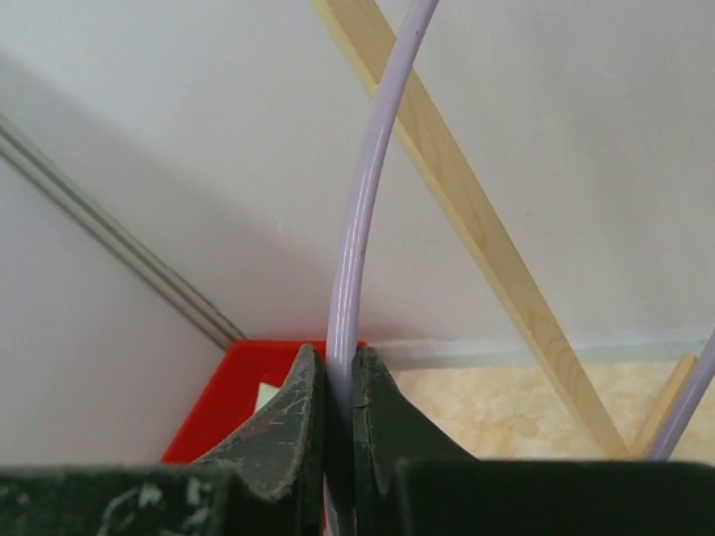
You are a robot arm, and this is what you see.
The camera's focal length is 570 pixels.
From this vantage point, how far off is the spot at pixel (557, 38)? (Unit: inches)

16.3 in

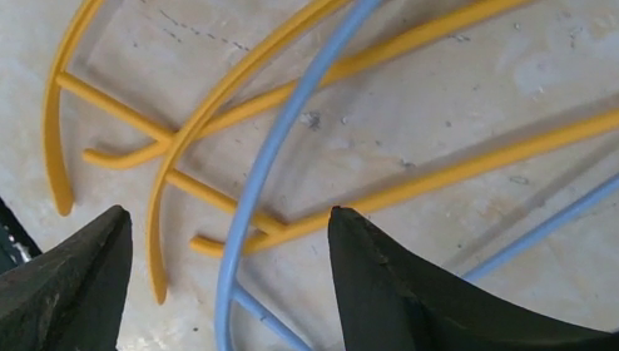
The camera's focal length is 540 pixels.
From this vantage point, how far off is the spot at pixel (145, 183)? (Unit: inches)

9.9 in

